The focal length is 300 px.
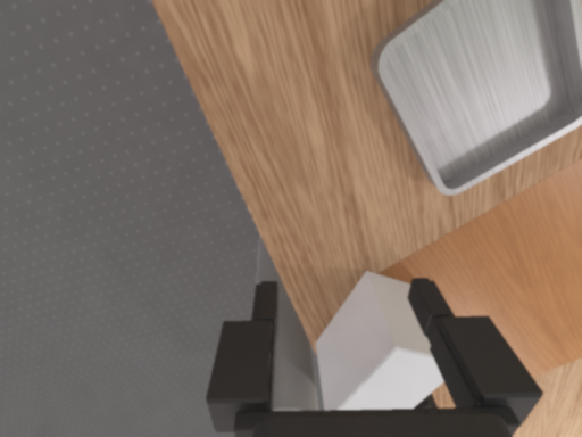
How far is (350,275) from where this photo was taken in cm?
26.4

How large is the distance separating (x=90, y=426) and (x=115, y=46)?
1.998 metres

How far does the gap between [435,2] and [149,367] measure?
171.0 centimetres

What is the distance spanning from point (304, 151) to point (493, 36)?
4.84 inches

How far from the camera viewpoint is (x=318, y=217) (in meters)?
0.231

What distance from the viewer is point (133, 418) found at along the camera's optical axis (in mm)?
1698

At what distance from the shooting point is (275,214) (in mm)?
227

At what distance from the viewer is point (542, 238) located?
0.825 ft

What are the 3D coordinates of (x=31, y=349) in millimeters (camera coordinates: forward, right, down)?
(1348, -1151, 582)

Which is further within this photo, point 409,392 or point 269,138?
point 409,392

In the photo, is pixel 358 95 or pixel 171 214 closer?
pixel 358 95

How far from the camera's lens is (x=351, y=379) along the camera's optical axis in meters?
0.232

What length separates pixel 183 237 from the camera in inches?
41.97

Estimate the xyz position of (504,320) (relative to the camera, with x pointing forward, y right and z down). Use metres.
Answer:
(0.306, 0.214, 0.102)

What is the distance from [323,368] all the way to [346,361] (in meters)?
0.041

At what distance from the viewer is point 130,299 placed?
1214mm

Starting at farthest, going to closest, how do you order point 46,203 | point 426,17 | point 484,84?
point 46,203
point 484,84
point 426,17

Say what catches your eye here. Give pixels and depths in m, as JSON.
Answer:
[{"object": "block", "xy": [375, 351], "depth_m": 0.215}, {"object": "tray", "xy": [482, 83], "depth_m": 0.182}]
